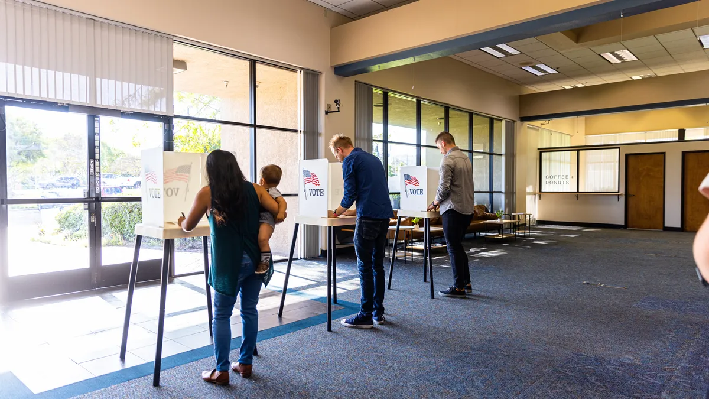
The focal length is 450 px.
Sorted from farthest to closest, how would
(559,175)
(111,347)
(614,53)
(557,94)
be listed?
(559,175) → (557,94) → (614,53) → (111,347)

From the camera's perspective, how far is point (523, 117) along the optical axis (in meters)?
13.4

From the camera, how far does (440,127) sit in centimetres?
1064

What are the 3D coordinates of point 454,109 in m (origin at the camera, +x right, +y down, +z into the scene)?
(2.46, -2.20, 11.07)

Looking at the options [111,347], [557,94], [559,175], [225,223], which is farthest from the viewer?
[559,175]

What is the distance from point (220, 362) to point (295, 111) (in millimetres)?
5376

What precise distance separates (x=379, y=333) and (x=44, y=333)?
2.74m

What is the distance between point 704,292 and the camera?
5.08 metres

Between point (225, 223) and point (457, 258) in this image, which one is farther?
point (457, 258)

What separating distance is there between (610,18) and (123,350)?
6059 millimetres

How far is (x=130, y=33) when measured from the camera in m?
5.30

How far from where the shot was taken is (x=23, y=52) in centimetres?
454

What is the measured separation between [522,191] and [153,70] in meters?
11.2

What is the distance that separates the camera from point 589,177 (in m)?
14.6

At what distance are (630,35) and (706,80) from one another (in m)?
3.64

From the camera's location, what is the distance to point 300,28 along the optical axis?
727 cm

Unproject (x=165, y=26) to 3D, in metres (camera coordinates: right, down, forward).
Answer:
(-2.33, -2.13, 5.56)

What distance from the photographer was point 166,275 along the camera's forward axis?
277 cm

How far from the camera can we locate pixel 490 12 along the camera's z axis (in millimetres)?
6000

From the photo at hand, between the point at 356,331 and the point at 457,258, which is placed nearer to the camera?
the point at 356,331

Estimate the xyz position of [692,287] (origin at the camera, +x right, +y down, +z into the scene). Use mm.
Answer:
(4047, 1055, 5406)

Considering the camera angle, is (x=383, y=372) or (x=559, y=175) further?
(x=559, y=175)

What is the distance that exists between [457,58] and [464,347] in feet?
28.2
